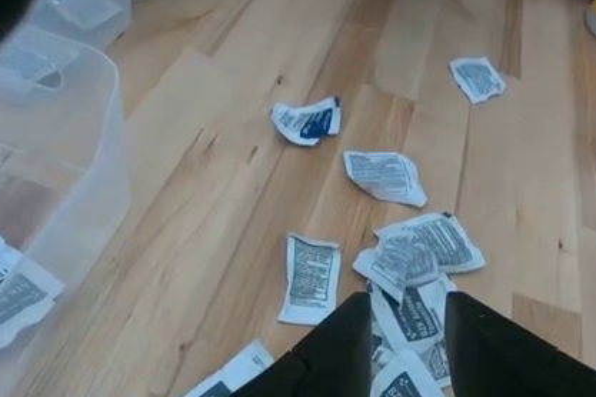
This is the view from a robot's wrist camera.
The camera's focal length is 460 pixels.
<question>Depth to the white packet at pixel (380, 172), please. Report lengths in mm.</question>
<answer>about 306 millimeters</answer>
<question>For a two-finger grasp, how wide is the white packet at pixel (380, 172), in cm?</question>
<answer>about 5 centimeters</answer>
